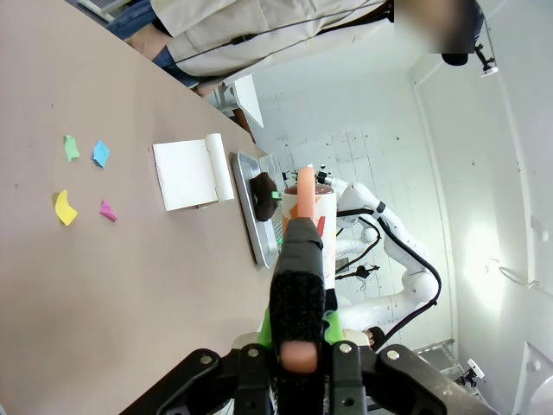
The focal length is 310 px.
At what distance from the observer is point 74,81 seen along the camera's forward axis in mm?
273

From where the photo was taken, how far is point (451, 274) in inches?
141.73

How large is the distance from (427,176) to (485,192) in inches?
46.24

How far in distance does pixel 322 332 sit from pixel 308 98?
408.2 cm

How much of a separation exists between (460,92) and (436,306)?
2708 millimetres

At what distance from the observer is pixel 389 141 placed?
3.72m

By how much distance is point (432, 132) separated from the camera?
3469mm

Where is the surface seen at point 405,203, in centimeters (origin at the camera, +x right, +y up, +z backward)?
(162.2, 10.6, -371.3)

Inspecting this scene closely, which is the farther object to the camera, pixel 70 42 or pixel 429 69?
pixel 429 69

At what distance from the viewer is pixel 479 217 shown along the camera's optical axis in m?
2.67

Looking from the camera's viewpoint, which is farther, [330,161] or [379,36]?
[330,161]

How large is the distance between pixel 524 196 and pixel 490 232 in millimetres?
752

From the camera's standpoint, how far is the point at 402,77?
3.63 meters

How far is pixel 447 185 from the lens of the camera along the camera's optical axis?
11.067ft

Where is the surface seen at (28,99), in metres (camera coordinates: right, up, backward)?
(-0.222, 0.100, -0.203)

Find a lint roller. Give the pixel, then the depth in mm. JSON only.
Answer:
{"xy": [298, 258], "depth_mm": 97}

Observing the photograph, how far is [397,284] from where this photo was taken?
3734 millimetres

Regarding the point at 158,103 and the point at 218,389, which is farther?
the point at 158,103
